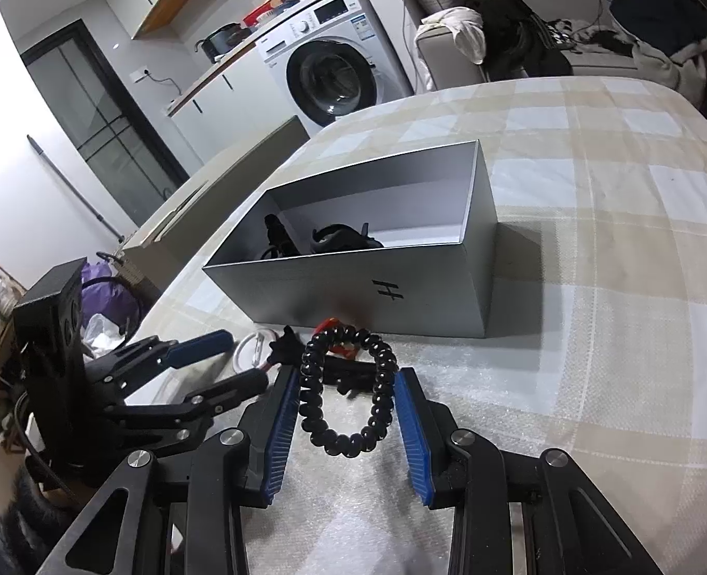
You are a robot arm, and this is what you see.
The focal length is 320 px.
Can you tell how far the spot at [255, 332] is from the camera, in millimetres?
235 mm

between the spot at [180, 255] and the spot at [551, 383] which is further from camera
The spot at [180, 255]

What distance separates the spot at [346, 512] from the spot at [513, 450], in millimetres?
79 mm

Check: the spot at [346, 512] nearer than 200 mm to camera? Yes or no?
Yes

what is distance of the spot at [227, 462] to the camera
(Unit: millimetres)
65 mm

Distance between the spot at [180, 255] and the spot at [551, 383] please
(Unit: millimetres)
523 mm

Estimate depth: the spot at [125, 260]. (Unit: millimetres)
918 mm

Compute the depth of the spot at [513, 450] in camera coordinates. (Unit: millimetres)
109 mm

